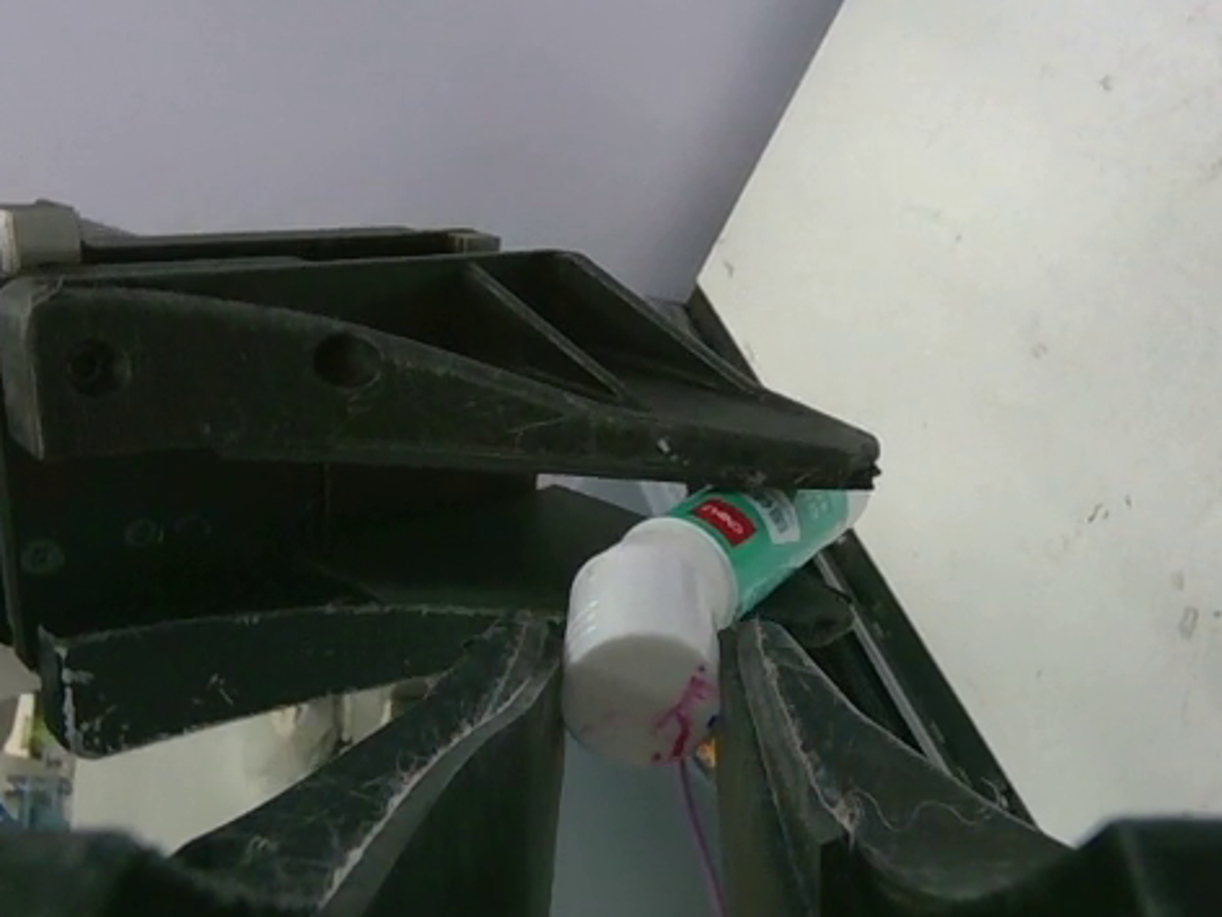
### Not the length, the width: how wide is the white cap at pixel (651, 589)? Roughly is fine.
18 mm

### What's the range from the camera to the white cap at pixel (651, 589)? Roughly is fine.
137 mm

